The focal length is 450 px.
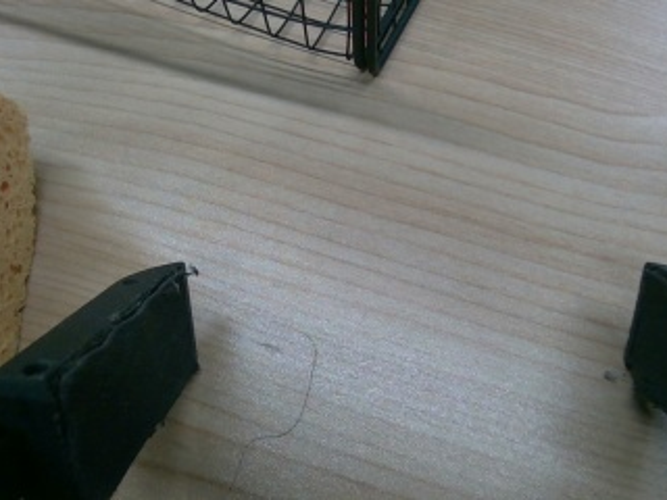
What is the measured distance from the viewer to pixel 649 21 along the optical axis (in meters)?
0.136

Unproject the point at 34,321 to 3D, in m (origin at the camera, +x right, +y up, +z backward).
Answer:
(-0.067, -0.016, -0.107)

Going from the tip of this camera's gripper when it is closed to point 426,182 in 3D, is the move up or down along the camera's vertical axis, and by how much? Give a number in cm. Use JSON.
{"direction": "up", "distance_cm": 2.4}

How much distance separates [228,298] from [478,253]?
5.9 cm

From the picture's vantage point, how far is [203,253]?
111mm

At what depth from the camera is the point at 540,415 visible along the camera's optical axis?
0.088 metres

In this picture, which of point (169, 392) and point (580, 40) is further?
point (580, 40)

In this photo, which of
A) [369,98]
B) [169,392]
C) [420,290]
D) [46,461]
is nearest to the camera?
[46,461]

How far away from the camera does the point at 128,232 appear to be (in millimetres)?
115

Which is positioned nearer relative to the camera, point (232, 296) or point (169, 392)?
point (169, 392)

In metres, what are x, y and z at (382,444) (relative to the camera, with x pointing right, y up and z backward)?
(0.010, -0.038, -0.089)

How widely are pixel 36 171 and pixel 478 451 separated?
0.129 m

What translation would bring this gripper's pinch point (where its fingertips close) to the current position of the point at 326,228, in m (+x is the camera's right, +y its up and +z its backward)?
(-0.020, 0.012, 0.000)

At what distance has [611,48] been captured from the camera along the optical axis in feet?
0.433

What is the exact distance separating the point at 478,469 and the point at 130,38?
156 mm

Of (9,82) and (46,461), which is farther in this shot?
(9,82)

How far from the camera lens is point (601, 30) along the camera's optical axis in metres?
0.136

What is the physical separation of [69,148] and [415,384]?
4.35 inches

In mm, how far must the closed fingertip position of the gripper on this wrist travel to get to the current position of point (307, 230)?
27

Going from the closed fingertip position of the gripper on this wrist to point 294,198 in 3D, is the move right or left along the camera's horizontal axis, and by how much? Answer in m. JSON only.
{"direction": "left", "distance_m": 0.028}

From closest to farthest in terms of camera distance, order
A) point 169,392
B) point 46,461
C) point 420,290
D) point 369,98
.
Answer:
point 46,461 < point 169,392 < point 420,290 < point 369,98

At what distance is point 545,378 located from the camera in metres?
0.091

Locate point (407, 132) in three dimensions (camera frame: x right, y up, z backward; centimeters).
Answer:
(2.0, 3.2, -12.3)

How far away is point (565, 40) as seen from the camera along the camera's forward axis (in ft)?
0.442

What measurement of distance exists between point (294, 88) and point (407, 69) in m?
0.034

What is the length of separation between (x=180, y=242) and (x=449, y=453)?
0.077 m

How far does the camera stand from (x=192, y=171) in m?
0.122
